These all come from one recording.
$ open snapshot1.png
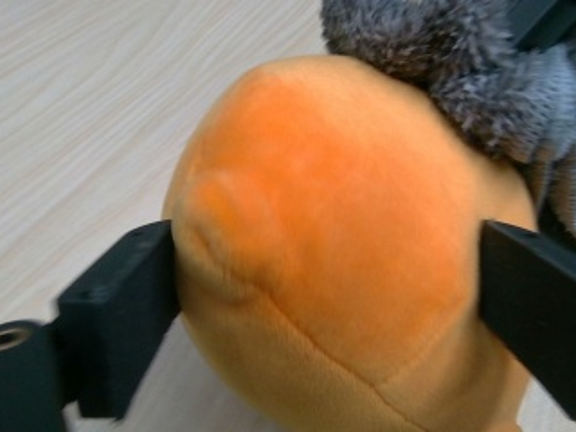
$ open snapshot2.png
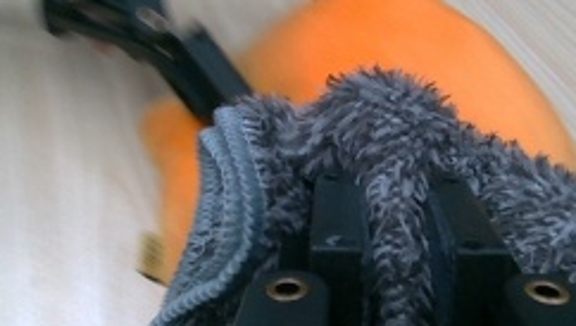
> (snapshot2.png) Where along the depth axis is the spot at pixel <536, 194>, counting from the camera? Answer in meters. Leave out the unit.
0.093
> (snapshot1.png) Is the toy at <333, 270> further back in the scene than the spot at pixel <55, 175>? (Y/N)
N
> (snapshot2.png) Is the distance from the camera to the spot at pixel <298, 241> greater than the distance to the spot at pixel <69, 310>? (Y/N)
N
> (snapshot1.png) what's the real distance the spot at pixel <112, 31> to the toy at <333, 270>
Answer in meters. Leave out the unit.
0.308
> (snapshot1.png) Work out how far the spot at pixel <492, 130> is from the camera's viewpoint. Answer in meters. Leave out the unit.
0.102
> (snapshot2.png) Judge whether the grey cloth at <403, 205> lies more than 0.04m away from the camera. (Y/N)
Y
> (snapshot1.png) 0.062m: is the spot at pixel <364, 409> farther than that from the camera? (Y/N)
Y
